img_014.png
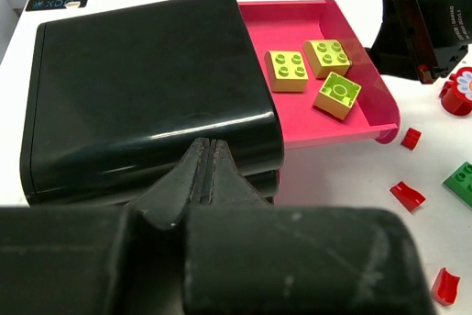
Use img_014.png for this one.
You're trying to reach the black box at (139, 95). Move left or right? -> Left
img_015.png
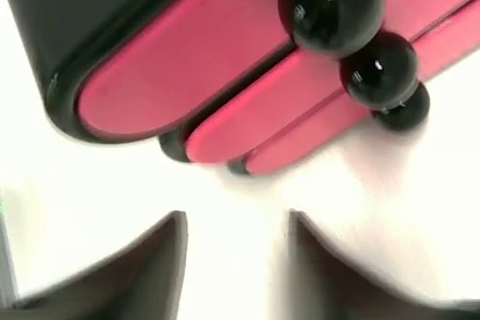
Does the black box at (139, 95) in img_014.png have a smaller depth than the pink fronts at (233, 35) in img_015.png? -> No
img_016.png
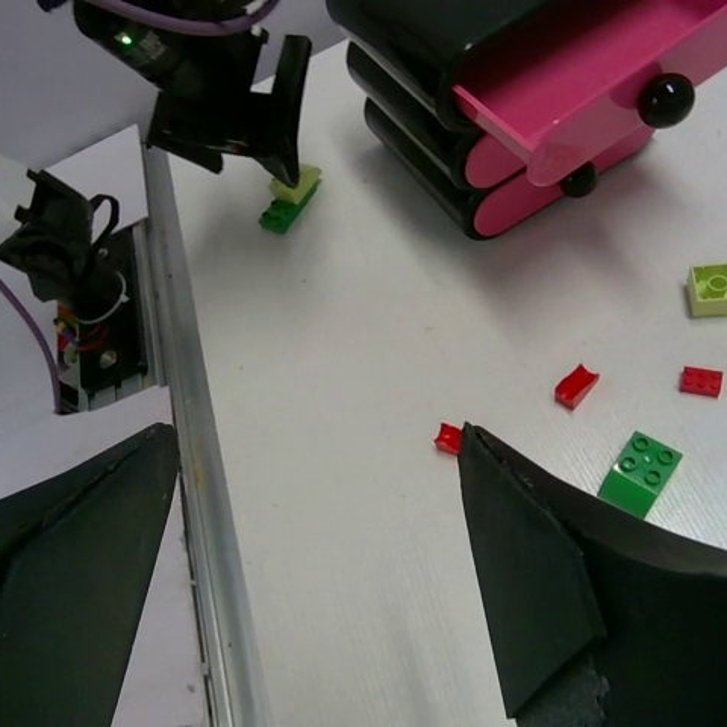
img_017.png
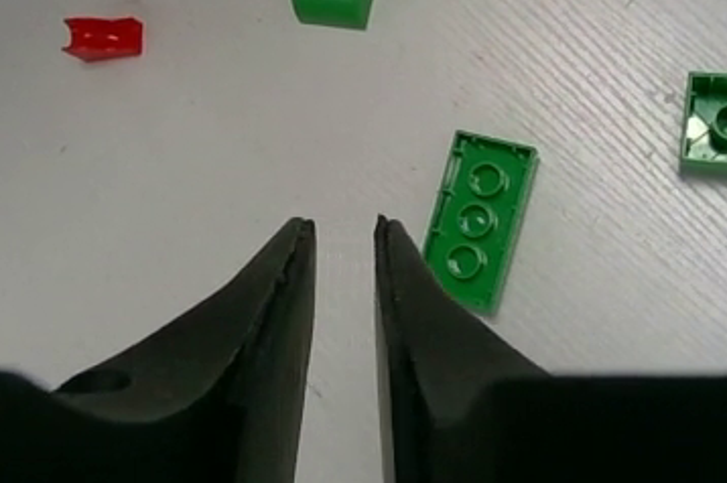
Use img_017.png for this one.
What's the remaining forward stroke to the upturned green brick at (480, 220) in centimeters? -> 9.0 cm
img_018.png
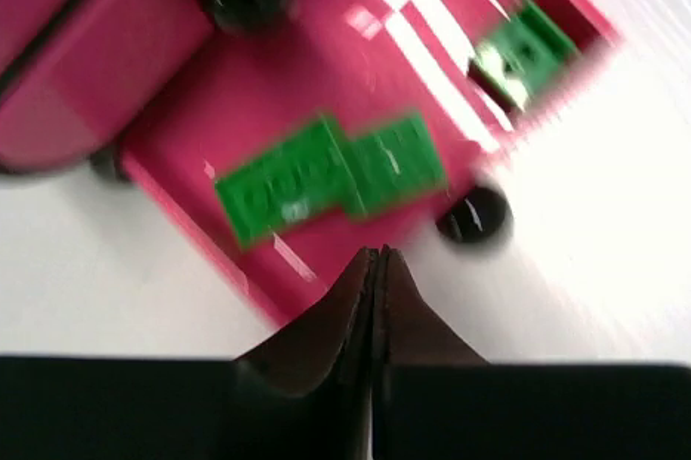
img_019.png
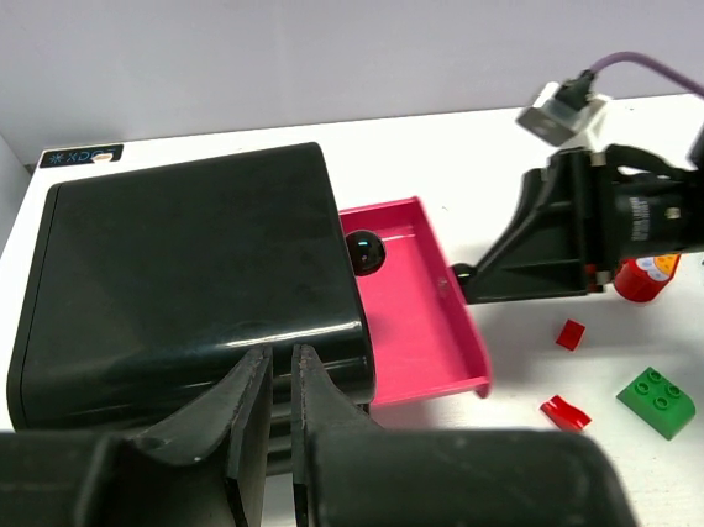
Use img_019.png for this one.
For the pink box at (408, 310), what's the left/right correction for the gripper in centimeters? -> 9.1 cm right
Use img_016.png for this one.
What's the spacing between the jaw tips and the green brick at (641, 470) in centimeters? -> 30.5 cm
